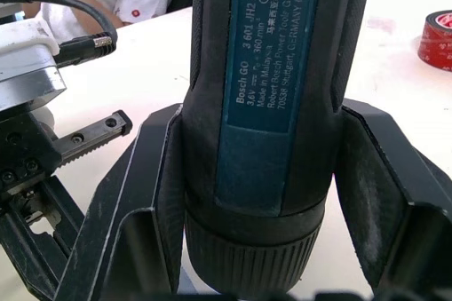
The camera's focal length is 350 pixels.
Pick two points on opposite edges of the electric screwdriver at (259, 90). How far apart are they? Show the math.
True size ≈ 3.2 cm
Edges: (190, 86), (342, 96)
Size in pixels = √((342 - 190)² + (96 - 86)²) = 152 px
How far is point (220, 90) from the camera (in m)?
0.071
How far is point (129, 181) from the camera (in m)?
0.064
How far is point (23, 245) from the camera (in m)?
0.136
